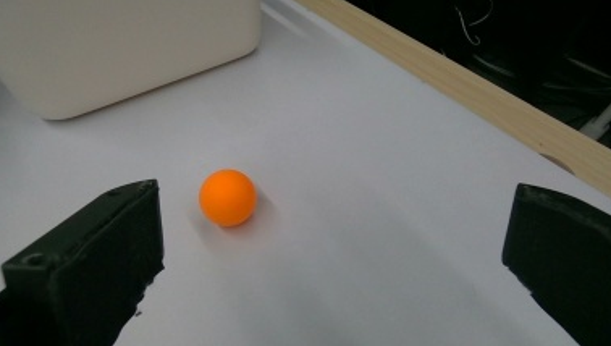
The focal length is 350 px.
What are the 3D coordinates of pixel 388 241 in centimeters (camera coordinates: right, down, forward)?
(5.9, 4.9, 25.4)

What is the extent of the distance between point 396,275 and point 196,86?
0.26 meters

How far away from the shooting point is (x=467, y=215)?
10.64 inches

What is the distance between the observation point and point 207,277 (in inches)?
9.09

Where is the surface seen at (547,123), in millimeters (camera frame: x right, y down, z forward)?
(258, -53, 378)

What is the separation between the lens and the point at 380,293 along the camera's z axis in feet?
0.75

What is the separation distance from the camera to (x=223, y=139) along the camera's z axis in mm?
313

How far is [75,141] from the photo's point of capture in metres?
0.30

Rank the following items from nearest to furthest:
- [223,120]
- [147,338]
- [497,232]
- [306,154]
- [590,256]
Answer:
[590,256]
[147,338]
[497,232]
[306,154]
[223,120]

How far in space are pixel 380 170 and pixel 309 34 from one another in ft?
0.74

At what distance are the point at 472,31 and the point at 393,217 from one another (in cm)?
147.3

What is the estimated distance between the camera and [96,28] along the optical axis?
10.70 inches

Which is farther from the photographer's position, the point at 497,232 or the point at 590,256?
the point at 497,232

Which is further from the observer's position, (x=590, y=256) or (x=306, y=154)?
(x=306, y=154)

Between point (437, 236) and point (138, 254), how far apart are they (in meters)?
0.23

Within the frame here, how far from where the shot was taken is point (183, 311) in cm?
21.6

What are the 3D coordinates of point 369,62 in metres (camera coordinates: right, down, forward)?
(0.073, -0.127, 0.401)

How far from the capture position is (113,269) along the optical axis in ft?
0.20

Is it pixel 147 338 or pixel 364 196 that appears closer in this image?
pixel 147 338

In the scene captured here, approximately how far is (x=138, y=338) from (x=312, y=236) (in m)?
0.13

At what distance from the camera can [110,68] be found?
0.30 meters

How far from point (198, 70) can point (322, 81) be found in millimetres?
131

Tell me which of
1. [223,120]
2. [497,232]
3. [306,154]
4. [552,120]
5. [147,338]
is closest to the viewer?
[147,338]
